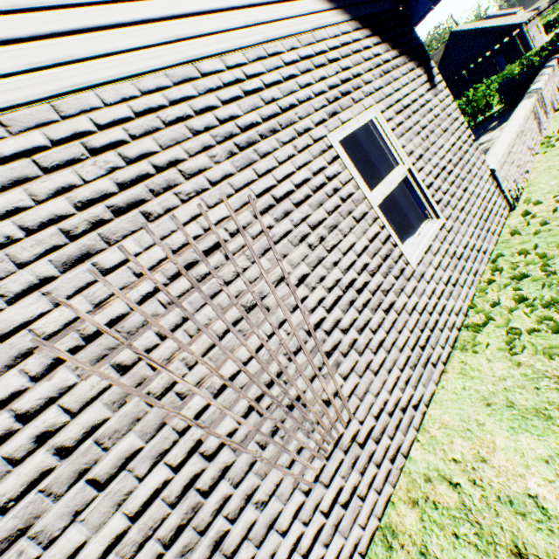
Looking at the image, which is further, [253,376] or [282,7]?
[282,7]

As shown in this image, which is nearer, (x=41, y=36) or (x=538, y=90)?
(x=41, y=36)

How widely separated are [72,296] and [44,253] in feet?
0.81

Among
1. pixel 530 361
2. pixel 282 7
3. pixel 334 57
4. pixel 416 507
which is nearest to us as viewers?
pixel 416 507

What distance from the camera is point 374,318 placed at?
8.20 feet

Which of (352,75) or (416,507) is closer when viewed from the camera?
(416,507)

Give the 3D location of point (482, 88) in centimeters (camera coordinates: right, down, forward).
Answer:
(1315, -1235, 1809)

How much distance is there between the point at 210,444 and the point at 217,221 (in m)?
1.38

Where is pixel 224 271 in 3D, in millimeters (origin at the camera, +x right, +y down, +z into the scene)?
(-369, -55, 1857)

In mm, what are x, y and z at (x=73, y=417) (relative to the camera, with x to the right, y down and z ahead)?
(-977, 657, 1327)

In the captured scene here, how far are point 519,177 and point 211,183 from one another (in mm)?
5838

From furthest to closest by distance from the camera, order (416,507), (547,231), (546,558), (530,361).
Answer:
1. (547,231)
2. (530,361)
3. (416,507)
4. (546,558)

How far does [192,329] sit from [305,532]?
149 cm

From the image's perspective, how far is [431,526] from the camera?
188cm

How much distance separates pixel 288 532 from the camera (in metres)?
1.74

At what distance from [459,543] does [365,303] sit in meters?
1.64

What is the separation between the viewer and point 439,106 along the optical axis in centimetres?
404

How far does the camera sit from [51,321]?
53.2 inches

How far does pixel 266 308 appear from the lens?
1.97 meters

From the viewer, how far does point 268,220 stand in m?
2.12

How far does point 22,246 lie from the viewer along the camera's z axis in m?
1.35

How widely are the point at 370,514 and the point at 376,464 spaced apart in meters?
0.33

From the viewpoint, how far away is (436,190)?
3514 mm
